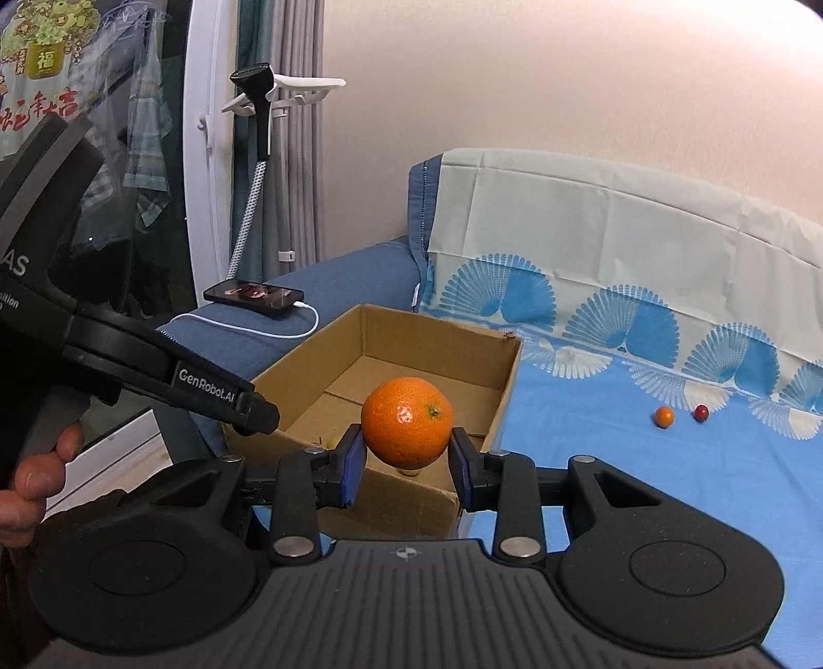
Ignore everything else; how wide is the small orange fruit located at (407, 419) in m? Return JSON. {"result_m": 0.033}
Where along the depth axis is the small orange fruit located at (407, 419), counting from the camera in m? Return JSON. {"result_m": 0.129}
